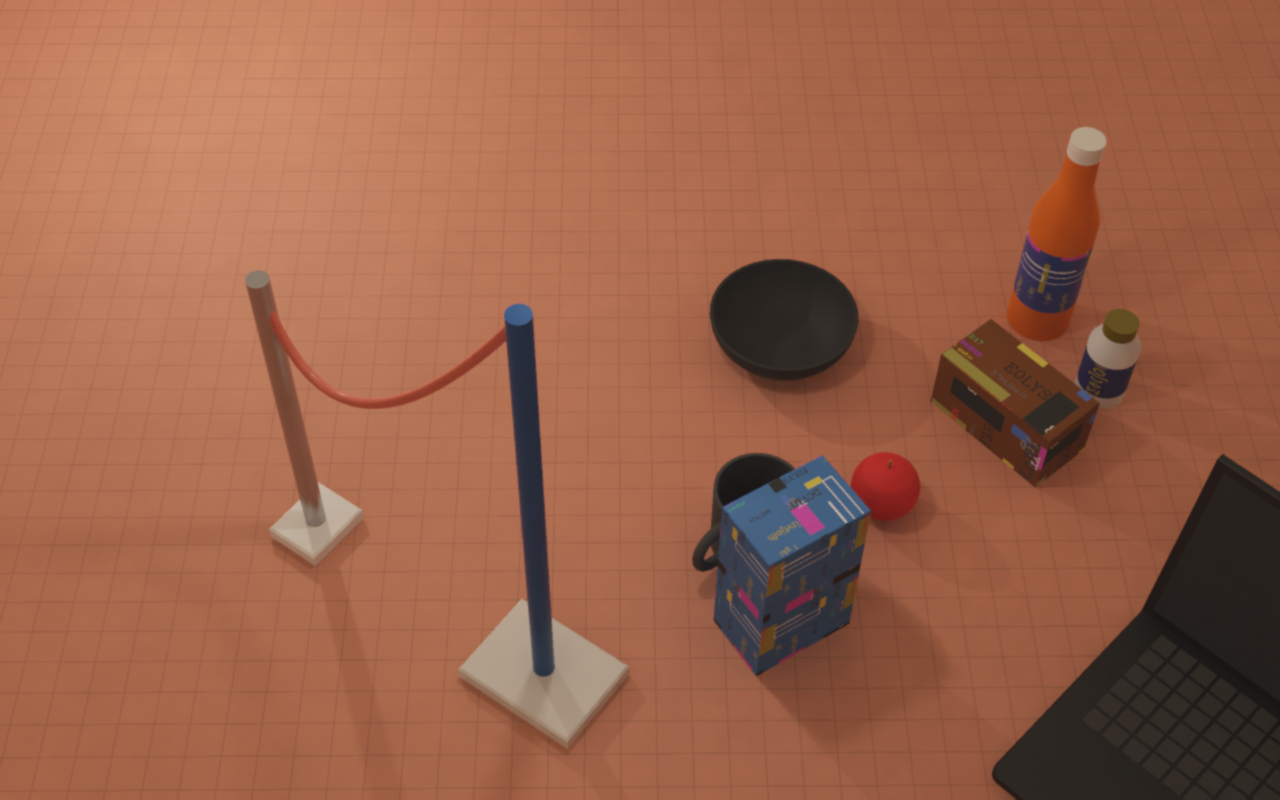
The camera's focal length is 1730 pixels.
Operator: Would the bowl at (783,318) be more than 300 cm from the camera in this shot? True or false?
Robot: false
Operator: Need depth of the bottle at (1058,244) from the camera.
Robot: It's roughly 154 cm from the lens.
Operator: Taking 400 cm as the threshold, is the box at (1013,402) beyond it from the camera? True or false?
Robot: false
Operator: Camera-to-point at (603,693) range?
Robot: Around 139 cm.
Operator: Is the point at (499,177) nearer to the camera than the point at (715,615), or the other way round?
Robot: The point at (715,615) sits closer.
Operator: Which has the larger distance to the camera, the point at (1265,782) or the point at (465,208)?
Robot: The point at (465,208) is the farther one.
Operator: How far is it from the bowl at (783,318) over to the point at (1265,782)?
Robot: 60 cm
